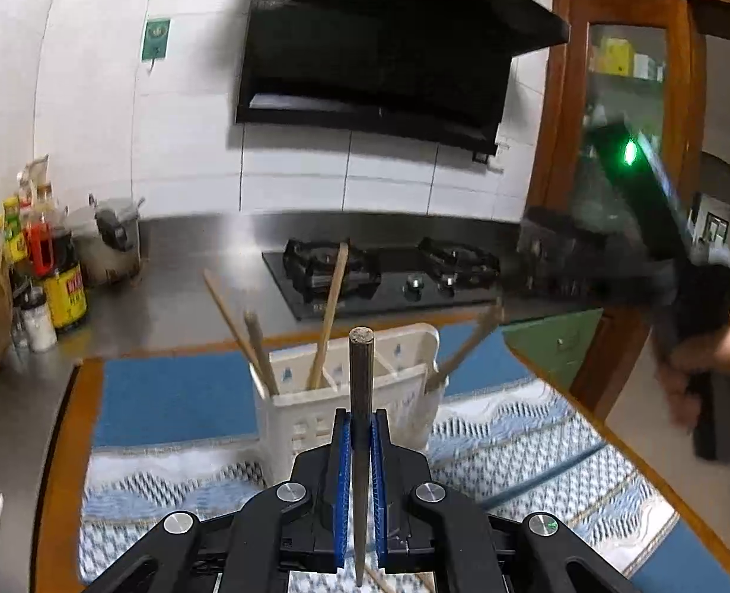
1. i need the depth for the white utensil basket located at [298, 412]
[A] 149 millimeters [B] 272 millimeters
B
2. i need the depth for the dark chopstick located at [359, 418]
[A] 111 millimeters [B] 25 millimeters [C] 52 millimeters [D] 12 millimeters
A
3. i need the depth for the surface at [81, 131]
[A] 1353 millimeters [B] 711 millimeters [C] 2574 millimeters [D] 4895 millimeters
B
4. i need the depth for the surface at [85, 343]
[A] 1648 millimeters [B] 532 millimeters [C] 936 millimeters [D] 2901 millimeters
B
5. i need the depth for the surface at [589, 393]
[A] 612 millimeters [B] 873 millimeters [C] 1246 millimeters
C
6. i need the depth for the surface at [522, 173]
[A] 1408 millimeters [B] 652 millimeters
A
